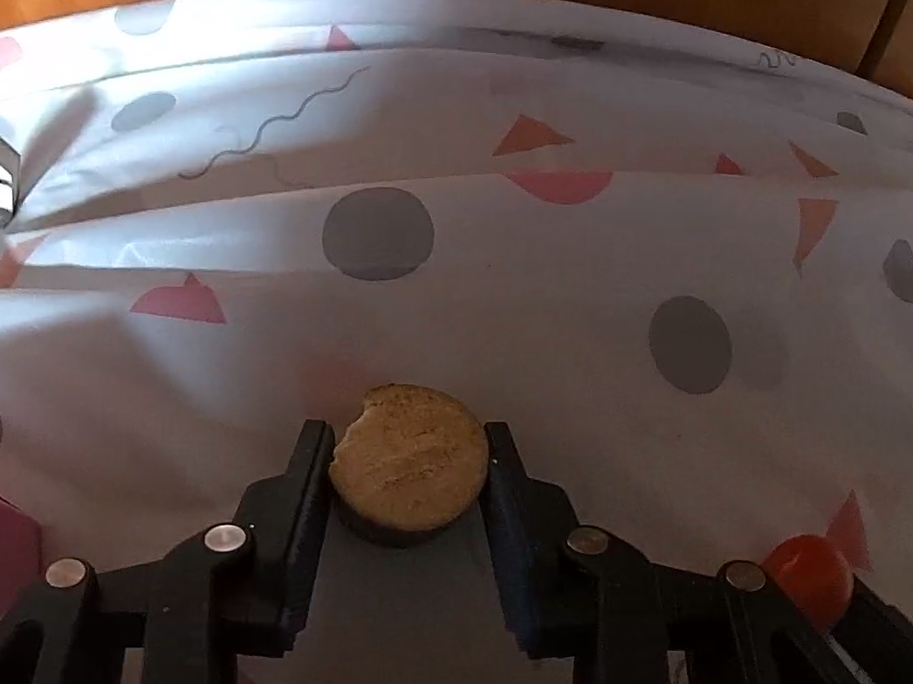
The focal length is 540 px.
the round tan slice real width: 1.2 inches
the round tan slice z-depth: 4.0 inches
